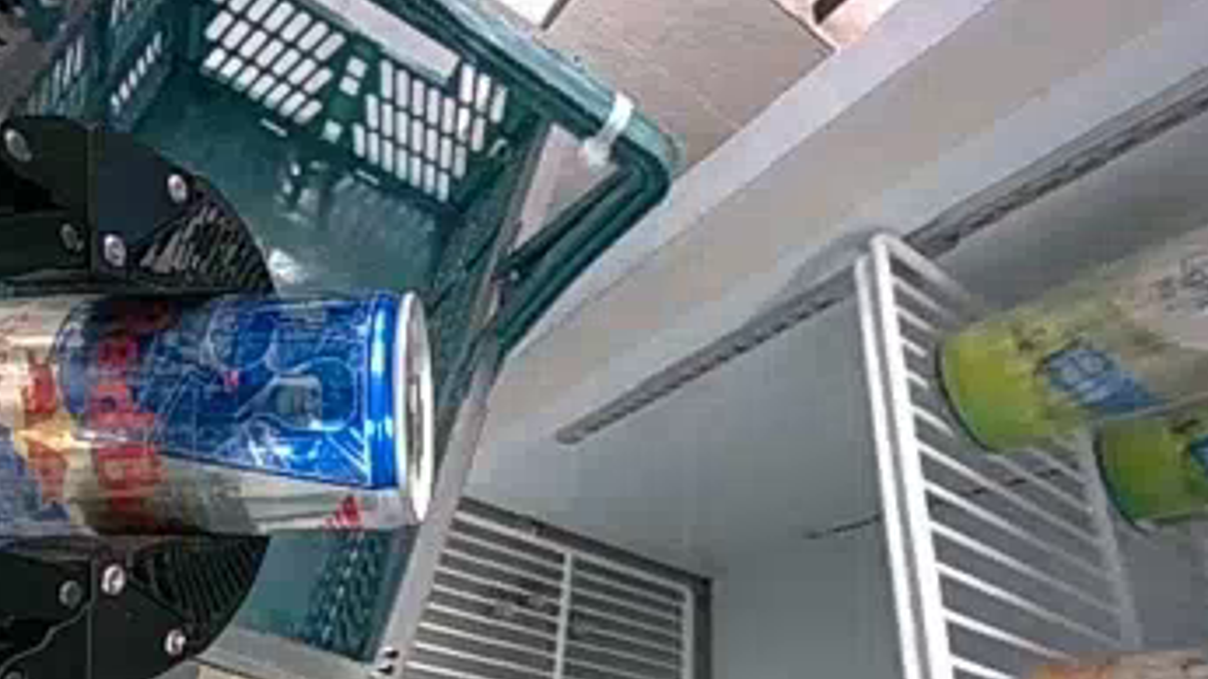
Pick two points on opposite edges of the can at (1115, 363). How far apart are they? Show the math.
Real span ≈ 5.4 cm
Endpoints: (1083, 277), (1134, 411)
Span in the image = sqrt((1134 - 1083)^2 + (411 - 277)^2) = 143 px
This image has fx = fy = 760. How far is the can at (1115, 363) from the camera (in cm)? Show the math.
Distance = focal length * real span / span in the image = 760 * 5.4 / 143 = 28.7 cm
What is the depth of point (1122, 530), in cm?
39.5
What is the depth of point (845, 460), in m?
0.566
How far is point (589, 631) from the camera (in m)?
0.763
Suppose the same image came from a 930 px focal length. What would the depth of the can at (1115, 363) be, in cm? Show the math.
Distance = focal length * real span / span in the image = 930 * 5.4 / 143 = 35.1 cm
